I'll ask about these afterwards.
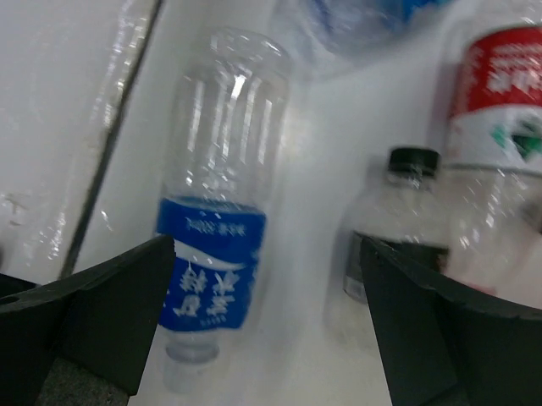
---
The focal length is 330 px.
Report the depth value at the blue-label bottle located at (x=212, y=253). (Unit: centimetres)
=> 17.5
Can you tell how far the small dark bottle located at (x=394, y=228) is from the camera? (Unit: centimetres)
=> 19.9
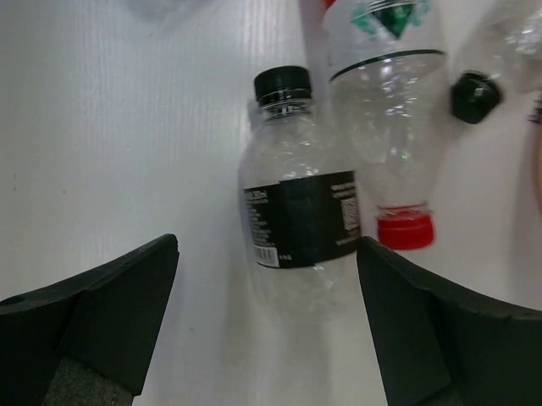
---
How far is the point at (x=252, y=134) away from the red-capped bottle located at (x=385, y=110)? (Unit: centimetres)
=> 8.2
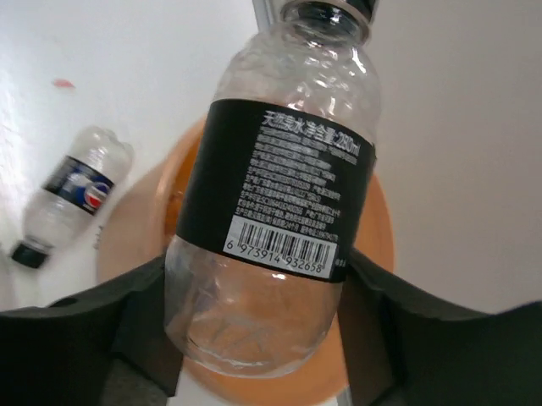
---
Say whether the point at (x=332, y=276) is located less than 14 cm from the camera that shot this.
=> yes
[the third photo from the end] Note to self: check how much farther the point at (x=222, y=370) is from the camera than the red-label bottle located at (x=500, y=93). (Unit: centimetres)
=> 3.6
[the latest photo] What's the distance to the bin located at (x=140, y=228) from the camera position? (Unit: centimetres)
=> 20.7
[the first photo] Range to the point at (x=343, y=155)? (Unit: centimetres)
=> 24.3
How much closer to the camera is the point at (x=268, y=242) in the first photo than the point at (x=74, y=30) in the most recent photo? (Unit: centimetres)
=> 16.4
